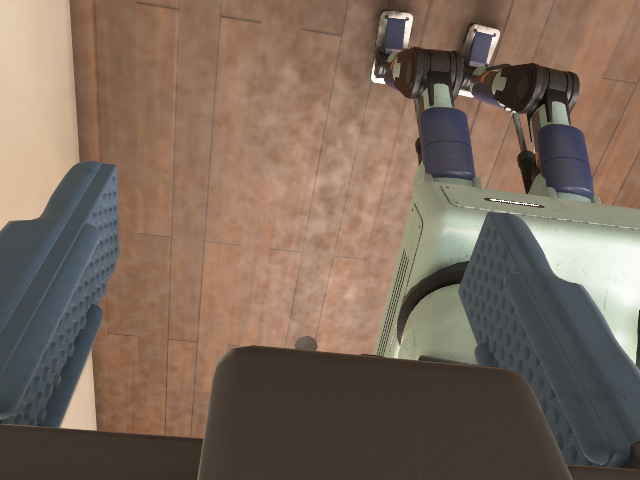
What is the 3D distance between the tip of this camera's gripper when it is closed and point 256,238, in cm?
147.0

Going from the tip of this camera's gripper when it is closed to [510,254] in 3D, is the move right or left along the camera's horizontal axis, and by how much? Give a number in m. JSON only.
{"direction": "right", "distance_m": 0.050}

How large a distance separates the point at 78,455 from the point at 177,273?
65.08 inches

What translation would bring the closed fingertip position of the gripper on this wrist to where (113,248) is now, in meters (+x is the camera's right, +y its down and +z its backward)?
(-0.048, 0.004, 0.007)

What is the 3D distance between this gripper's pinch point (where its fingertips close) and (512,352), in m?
0.061

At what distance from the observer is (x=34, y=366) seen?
92 millimetres

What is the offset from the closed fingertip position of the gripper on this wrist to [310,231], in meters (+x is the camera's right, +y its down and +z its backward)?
(-0.021, -0.021, -1.454)

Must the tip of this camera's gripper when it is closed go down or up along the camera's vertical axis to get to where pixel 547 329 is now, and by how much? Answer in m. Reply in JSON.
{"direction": "down", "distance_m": 0.020}

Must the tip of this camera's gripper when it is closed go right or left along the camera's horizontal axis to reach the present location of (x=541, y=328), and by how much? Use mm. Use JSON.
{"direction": "right", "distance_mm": 49}

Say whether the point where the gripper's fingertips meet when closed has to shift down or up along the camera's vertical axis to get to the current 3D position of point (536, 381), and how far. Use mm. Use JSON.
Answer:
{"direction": "down", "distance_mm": 31}

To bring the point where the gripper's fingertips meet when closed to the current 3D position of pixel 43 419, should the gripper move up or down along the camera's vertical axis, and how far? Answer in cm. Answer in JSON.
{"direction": "down", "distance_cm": 3.5}

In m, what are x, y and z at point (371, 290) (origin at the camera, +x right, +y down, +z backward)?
(0.151, 0.148, -1.735)

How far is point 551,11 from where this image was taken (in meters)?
1.311

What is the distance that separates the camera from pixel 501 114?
1.443m

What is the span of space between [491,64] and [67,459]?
1.441m

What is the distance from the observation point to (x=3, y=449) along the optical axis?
6.6 cm

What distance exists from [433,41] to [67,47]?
81.0 cm

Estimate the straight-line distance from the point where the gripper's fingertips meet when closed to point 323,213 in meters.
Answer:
1.425

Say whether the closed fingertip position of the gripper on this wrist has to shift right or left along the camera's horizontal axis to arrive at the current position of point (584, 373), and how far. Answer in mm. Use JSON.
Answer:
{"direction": "right", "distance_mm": 54}

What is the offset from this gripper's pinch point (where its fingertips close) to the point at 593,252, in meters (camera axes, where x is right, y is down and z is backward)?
(0.281, 0.015, -0.437)
